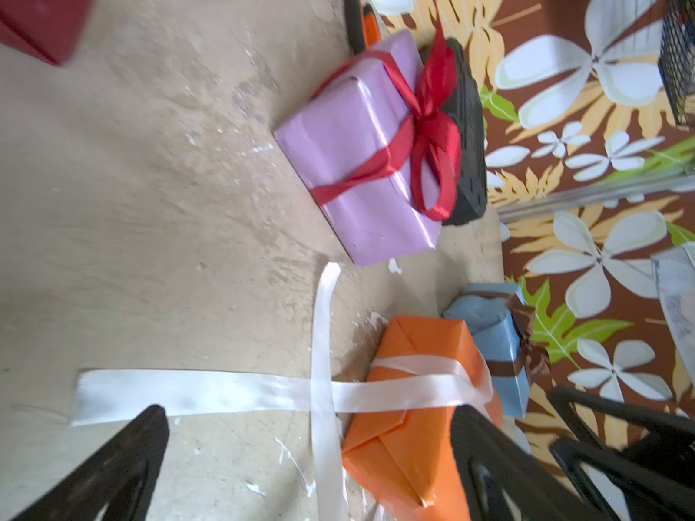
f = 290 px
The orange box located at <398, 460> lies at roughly 19.9 centimetres from the camera.
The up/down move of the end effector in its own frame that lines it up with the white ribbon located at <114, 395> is 2.5 centimetres down.
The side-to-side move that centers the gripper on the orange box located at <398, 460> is 5.8 centimetres right.
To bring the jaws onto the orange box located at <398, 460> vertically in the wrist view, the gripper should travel 11.8 centimetres down.
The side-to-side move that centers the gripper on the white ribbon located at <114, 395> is 9.2 centimetres left.
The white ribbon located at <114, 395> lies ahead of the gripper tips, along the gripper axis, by 3.1 centimetres.
